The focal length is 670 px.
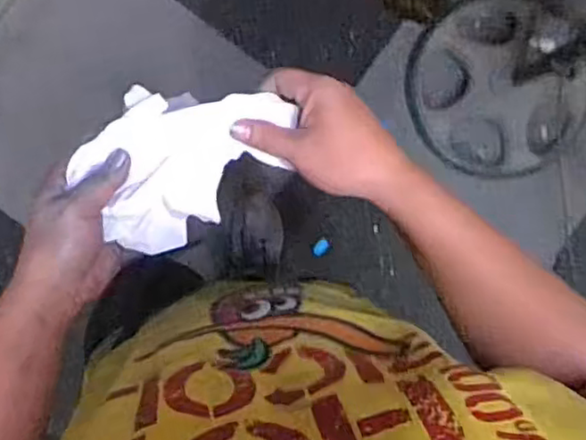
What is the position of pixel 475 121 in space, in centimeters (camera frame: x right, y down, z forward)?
(41.0, -22.1, 152.7)

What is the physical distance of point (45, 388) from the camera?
1.565ft

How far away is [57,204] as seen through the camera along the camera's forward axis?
0.48 m

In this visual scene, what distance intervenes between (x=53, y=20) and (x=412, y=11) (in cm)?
78.8

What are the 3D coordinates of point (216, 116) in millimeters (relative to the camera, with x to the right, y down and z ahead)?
(-61, -82, 523)

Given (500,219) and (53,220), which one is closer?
(53,220)

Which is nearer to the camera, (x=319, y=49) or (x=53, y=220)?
(x=53, y=220)

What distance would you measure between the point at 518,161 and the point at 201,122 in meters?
1.16

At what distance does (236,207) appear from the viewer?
142.8 cm

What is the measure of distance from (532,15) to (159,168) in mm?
1166

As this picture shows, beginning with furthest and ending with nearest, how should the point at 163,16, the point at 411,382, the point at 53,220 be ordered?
the point at 163,16 → the point at 53,220 → the point at 411,382

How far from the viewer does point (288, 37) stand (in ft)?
5.24

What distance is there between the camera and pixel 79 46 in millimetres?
1475

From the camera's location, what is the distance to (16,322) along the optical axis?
470 mm

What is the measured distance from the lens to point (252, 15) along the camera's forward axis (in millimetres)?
1591

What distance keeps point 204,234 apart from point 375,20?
61.8cm

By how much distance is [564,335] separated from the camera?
1.616 feet

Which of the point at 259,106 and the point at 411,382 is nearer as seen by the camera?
the point at 411,382

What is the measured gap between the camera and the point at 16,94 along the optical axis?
143.1cm

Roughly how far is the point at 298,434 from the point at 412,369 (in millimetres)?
77

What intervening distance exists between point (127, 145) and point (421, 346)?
0.870ft

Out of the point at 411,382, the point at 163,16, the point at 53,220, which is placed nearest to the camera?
the point at 411,382

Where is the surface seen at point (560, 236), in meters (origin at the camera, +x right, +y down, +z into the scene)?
(0.603, 0.036, 1.551)
